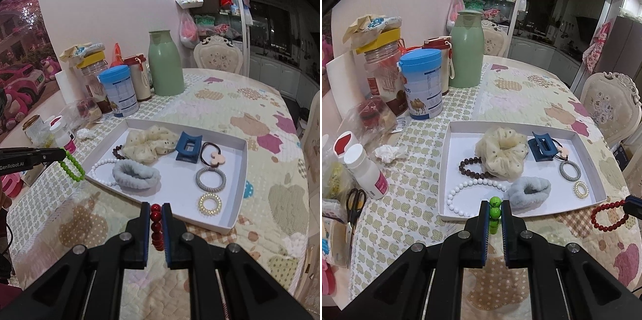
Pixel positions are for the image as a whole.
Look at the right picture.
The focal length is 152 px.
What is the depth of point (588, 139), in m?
0.43
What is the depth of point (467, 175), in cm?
28.1
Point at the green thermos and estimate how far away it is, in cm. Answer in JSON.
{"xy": [466, 49], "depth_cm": 36.5}
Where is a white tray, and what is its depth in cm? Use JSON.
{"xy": [444, 158], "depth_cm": 27.4}
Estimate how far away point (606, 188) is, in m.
0.33
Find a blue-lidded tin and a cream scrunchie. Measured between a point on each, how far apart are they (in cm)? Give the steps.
Blue-lidded tin: at (422, 84), depth ~ 27.6 cm
Cream scrunchie: at (501, 150), depth ~ 28.2 cm
Offset in the image plane ~ 23.4 cm
Depth offset = 28.2 - 27.6 = 0.6 cm
Straight-line distance = sqrt(offset in the image plane**2 + depth offset**2) = sqrt(23.4**2 + 0.6**2) = 23.4 cm
